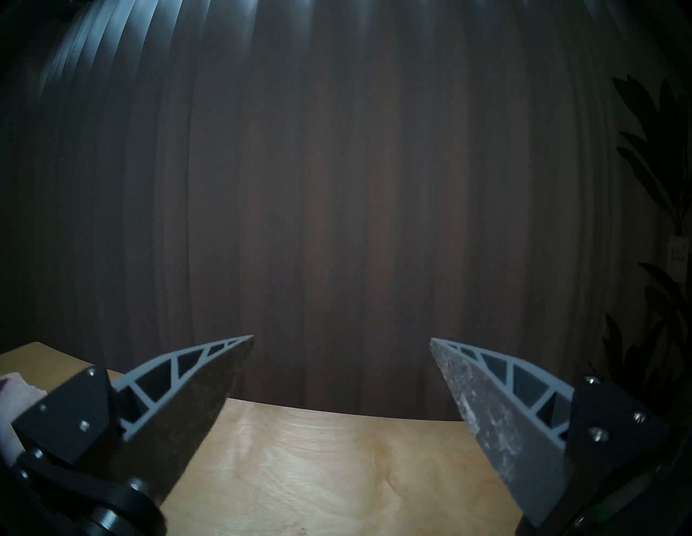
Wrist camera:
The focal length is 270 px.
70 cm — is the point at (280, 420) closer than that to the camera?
Yes

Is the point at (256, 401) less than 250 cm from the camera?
Yes

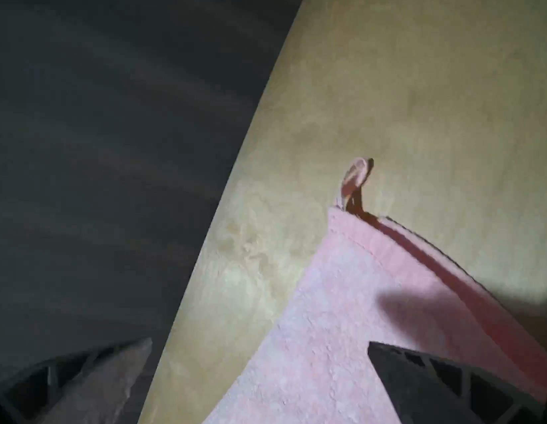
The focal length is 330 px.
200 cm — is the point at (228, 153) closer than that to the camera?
Yes

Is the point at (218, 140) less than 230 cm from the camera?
Yes

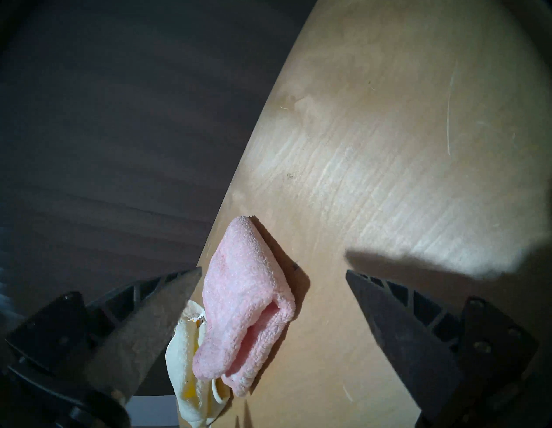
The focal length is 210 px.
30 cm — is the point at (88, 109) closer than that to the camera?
No

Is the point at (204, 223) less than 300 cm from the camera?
Yes

